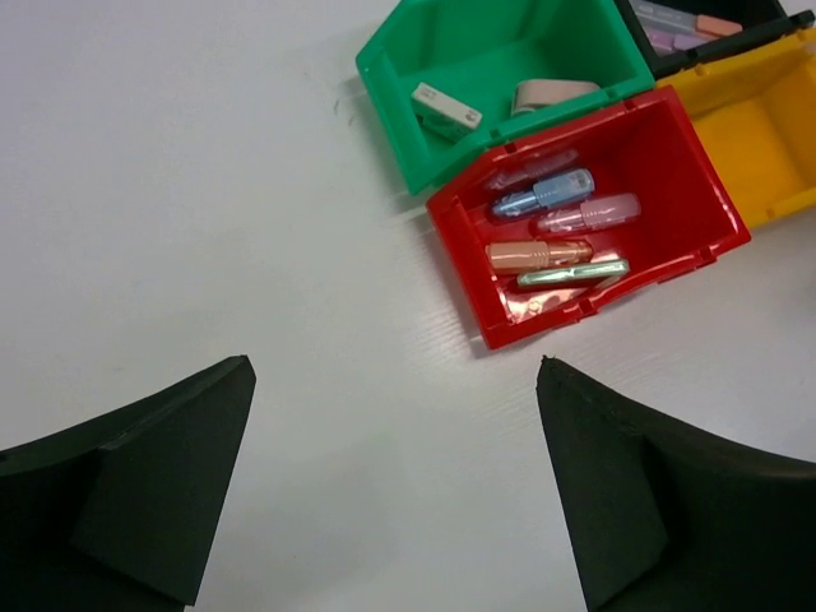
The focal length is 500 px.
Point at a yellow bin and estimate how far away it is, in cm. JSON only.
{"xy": [749, 102], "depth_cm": 43.5}
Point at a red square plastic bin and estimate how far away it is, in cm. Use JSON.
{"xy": [639, 145], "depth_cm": 37.2}
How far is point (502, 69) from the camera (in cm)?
42.1
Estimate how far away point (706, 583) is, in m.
0.067
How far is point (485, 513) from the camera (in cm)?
35.8
